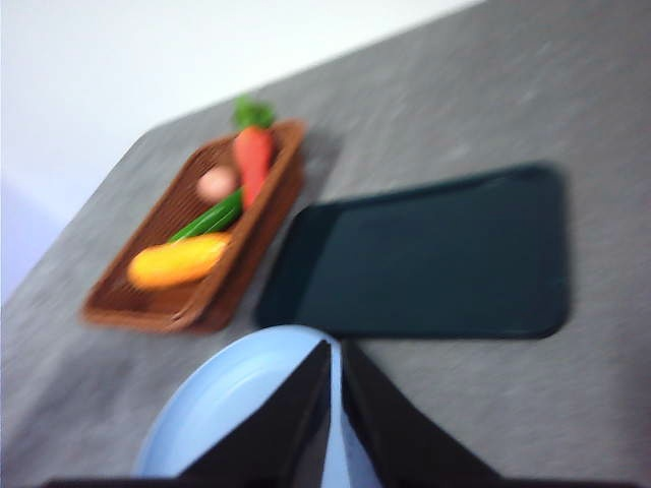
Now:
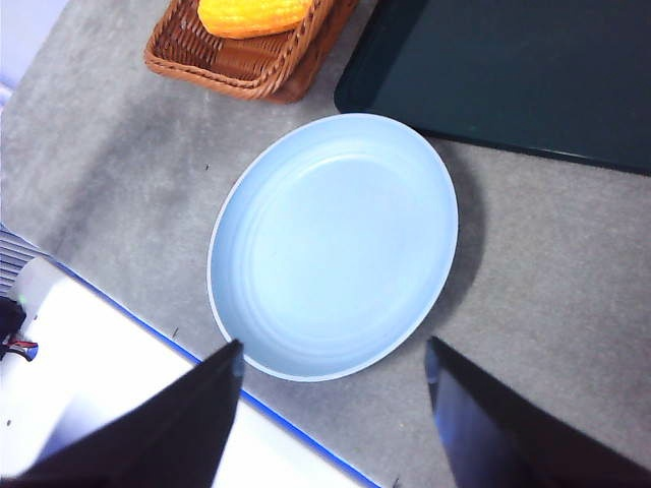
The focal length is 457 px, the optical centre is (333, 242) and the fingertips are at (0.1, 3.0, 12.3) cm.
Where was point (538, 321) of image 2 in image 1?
out of view
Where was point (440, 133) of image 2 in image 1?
[352, 332]
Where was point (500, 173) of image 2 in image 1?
[402, 360]
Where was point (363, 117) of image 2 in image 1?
[274, 332]
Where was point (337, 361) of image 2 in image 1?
out of view
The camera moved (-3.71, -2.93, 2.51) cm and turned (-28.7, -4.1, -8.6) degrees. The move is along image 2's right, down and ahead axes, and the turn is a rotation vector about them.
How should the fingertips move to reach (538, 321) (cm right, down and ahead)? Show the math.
Same point in image 1: out of view, so can't triangulate
Depth by eye ≈ 26.2 cm
Right of the camera = (x − centre x) × depth / focal length = (538 − 333) × 26.2 / 457 = 11.8 cm
Down from the camera = (y − centre y) × depth / focal length = (321 − 242) × 26.2 / 457 = 4.5 cm
From the fingertips = (right, down, depth) − fingertips = (11.8, 4.5, 26.2) − (0.1, 3.0, 12.3) = (11.7, 1.5, 13.9) cm
Is that point where the fingertips would close? no
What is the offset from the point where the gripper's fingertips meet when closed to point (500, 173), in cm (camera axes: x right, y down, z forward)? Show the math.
Same point in image 1: (402, 360)
Lens distortion: small
Without the rotation = (402, 360) rotated by (28.7, 4.1, 8.6) degrees = (435, 139)
Disparity in x = 435 − 500 = -65 px
Pixels from centre = 435 − 333 = 102 px
Depth = (focal length × move right − pixels from centre × move ahead) / disparity = (457 × (-3.71) − 102 × 2.51) / (-65) = (-1695.47 − 256.02) / (-65) = -1951.49 / (-65) = 30.0 cm
Right of the camera = (x − centre x) × depth / focal length = (500 − 333) × 30.0 / 457 = 11.0 cm
Down from the camera = (y − centre y) × depth / focal length = (173 − 242) × 30.0 / 457 = -4.5 cm
From the fingertips = (right, down, depth) − fingertips = (11.0, -4.5, 30.0) − (0.1, 3.0, 12.3) = (10.9, -7.5, 17.7) cm
Is that point where the fingertips would close? no
